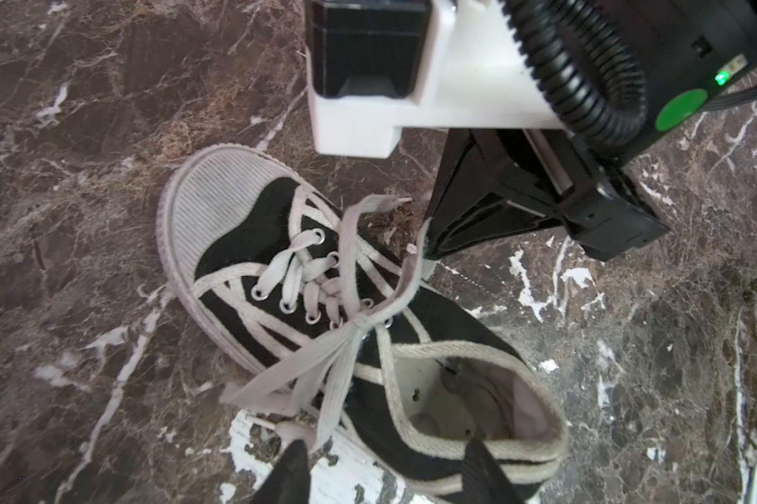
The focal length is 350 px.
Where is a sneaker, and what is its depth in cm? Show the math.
Pixel: (361, 350)
Edges: (157, 236), (558, 407)
Span in the image = sqrt((558 - 157)^2 + (407 - 236)^2) = 436 px
Actual span: about 20.8 cm
Distance from the camera = focal length * actual span / span in the image = 350 * 20.8 / 436 = 16.7 cm
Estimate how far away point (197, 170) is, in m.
0.19
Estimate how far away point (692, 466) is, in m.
0.25
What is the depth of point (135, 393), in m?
0.19
